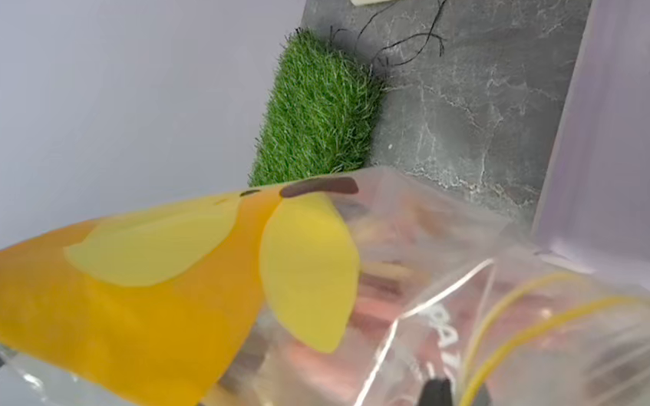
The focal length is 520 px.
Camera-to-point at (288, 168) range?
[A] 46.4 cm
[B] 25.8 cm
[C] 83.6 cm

A

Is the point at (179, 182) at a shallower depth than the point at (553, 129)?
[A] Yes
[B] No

B

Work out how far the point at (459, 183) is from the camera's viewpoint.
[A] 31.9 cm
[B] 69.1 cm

A

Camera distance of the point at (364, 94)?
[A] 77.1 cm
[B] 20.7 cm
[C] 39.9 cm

C

